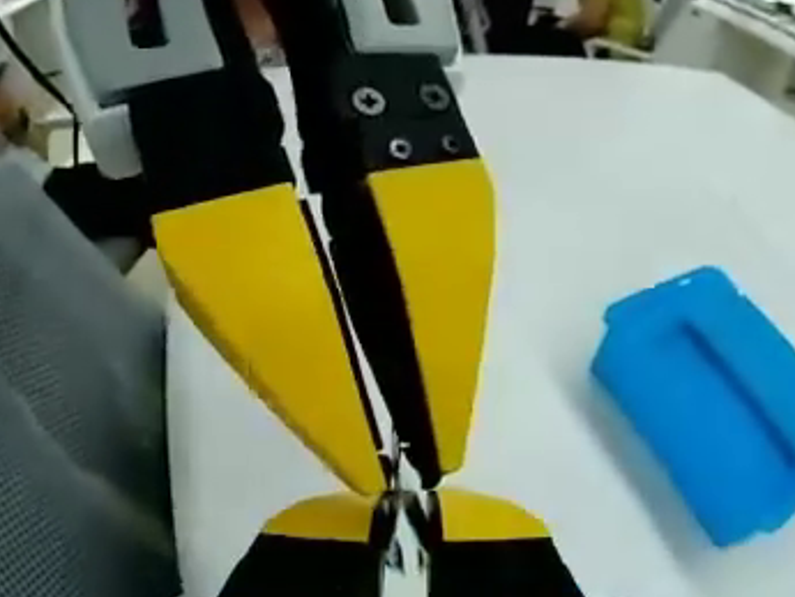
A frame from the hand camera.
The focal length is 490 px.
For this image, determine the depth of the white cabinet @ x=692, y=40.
244.4 cm

